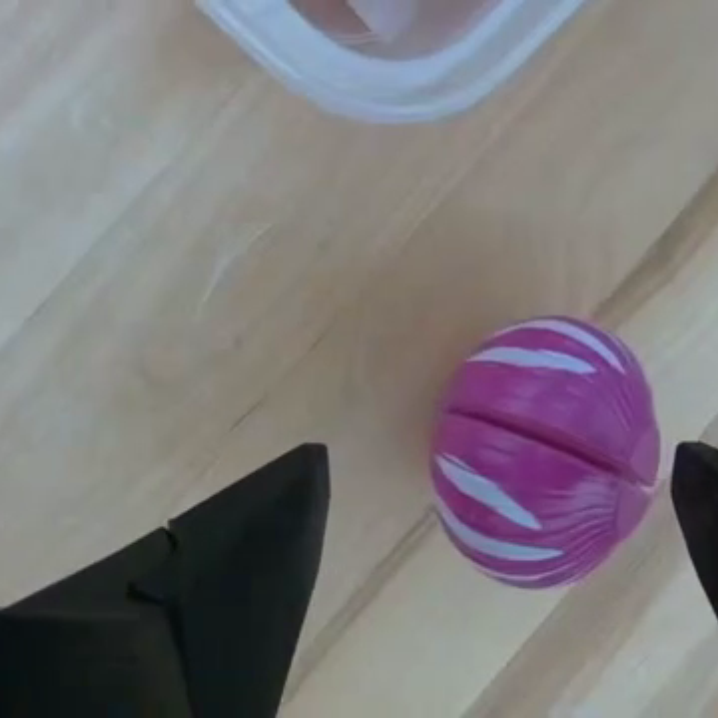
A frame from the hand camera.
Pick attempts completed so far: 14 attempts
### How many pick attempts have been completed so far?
So far, 14 attempts have been completed.

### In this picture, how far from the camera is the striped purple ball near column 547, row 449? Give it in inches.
4.4 inches

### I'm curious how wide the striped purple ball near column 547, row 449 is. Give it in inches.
1.7 inches

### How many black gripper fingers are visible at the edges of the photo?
There are two black gripper fingers visible.

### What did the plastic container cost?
Can't tell from the photo

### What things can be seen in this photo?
Purple and white round object, clear plastic container, black gripper fingers, wooden surface

